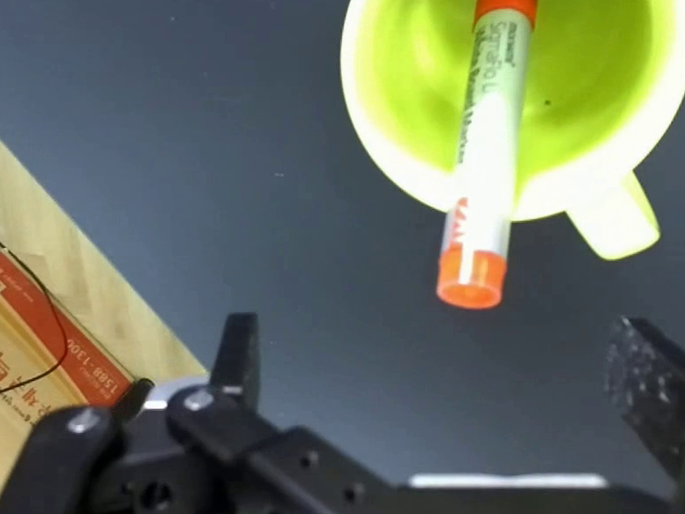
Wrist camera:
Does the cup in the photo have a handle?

Yes, the cup has a handle.

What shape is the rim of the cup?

Round, like a circle

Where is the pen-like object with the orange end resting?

It is resting in the yellow-green cup, sticking out over its rim.

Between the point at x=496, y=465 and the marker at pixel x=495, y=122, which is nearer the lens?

The marker at pixel x=495, y=122

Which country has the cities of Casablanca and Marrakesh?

Morocco

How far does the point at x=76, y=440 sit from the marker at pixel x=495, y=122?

About 0.133 m

